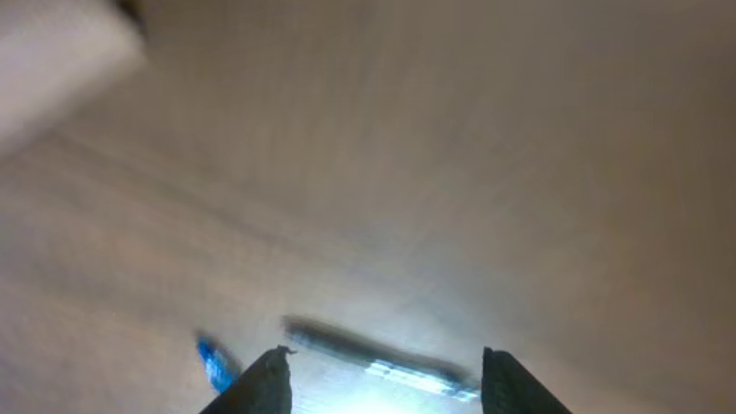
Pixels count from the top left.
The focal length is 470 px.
How big is the depth gap between point (x=664, y=203) and point (x=298, y=206)?
Answer: 46 mm
Point (x=605, y=233) is how far from the camera?
Answer: 322 mm
Compared with point (x=123, y=60), is point (x=553, y=45) farther from the camera?
Answer: yes
What depth does the camera see point (x=616, y=86) at?
Answer: 310 mm
